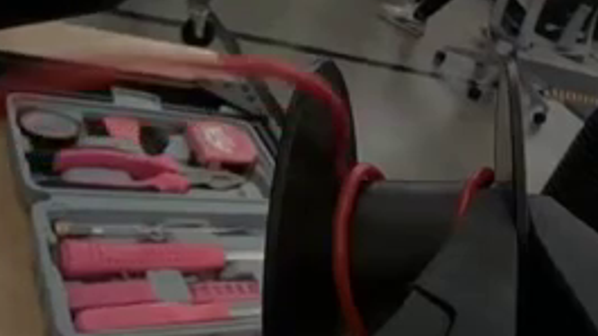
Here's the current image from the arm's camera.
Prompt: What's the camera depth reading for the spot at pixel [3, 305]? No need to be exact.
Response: approximately 18 inches

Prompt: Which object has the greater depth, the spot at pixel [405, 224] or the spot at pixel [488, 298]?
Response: the spot at pixel [405, 224]

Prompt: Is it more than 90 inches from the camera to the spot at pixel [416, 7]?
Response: yes

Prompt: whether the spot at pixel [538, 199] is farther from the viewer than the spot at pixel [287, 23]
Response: no

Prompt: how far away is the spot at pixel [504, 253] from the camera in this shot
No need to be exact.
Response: approximately 3 inches

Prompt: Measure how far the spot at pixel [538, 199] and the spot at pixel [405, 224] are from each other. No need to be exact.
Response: approximately 1 inch

